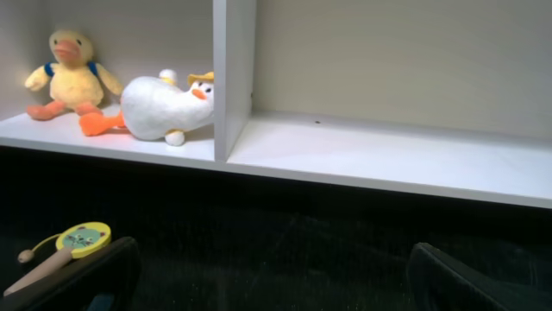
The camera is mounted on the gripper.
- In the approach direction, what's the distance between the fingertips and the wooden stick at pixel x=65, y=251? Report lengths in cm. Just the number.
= 12.1
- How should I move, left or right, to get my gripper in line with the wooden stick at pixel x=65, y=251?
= left
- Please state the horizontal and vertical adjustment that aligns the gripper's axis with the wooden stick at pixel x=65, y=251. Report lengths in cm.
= left: 20.8, down: 13.7
